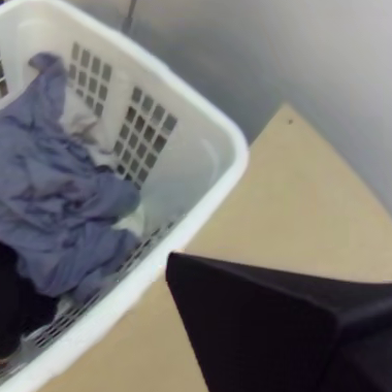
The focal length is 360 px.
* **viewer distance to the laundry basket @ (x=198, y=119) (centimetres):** 44.1
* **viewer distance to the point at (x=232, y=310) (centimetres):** 8.2
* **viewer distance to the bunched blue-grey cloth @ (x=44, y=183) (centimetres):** 42.6
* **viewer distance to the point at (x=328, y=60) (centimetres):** 55.0
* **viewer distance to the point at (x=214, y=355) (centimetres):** 8.8
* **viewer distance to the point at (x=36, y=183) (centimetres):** 42.0
